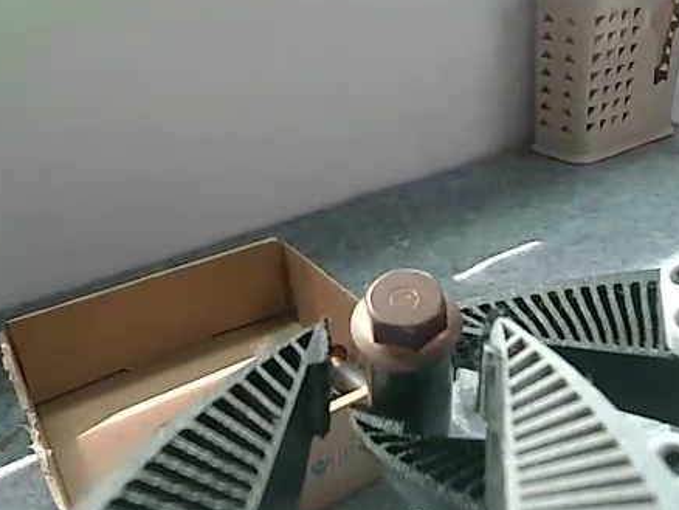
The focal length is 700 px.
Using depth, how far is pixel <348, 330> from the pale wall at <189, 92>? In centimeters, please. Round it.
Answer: 22
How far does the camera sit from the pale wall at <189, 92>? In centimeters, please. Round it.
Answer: 48
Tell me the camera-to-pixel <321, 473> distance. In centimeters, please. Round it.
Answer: 29
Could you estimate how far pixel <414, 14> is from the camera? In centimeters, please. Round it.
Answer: 55
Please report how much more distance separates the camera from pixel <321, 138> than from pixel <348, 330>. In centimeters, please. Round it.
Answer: 19
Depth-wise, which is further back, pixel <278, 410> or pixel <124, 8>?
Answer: pixel <124, 8>
